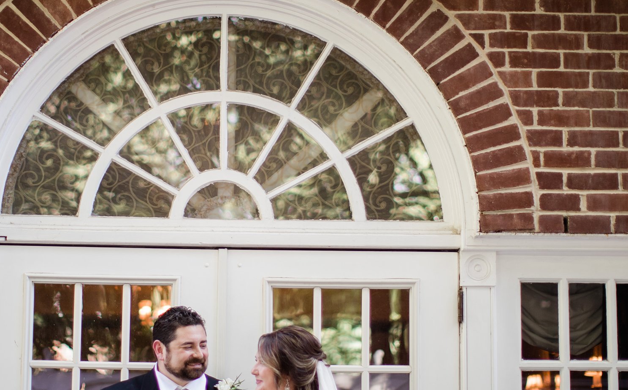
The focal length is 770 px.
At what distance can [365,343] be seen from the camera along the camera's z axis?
3.76m

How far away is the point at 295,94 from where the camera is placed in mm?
3886

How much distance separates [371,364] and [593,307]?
1.12 m

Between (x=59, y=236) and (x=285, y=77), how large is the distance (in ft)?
4.50

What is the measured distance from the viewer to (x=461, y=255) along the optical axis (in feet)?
12.4

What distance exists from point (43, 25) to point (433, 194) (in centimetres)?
208

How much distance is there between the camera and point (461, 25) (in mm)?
3819

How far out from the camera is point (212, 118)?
384 cm

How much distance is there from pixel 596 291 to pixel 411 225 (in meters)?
0.96

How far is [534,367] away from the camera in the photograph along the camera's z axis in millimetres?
3788

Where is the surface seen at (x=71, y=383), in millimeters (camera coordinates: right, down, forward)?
(-1166, 910, 3577)

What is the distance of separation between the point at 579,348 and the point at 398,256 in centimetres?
99

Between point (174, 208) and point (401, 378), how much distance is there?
1392 millimetres

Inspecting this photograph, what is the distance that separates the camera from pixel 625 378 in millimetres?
3851

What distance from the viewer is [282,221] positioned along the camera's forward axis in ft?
12.4

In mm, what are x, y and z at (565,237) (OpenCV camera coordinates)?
(1183, 204, 3736)

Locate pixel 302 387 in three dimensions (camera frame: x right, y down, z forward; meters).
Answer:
(-0.05, 0.78, 3.10)

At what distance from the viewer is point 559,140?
12.4 feet
